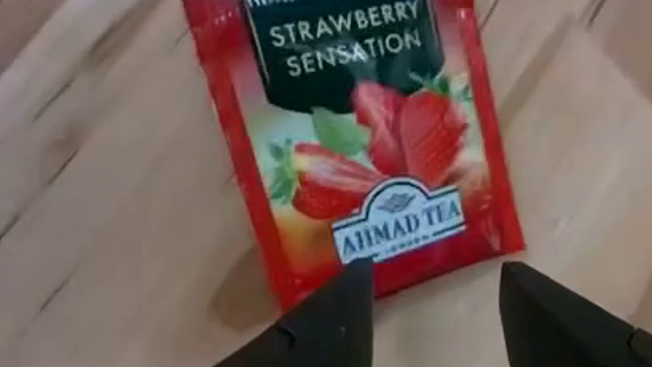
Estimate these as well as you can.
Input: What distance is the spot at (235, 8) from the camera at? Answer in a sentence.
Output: The picture puts the spot at (235, 8) at a depth of 110 millimeters.
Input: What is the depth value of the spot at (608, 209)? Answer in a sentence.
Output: In this image, the depth of the spot at (608, 209) is roughly 143 millimeters.
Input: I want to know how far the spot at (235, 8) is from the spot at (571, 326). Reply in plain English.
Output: Straight-line distance, the spot at (235, 8) to the spot at (571, 326): 88 millimeters.
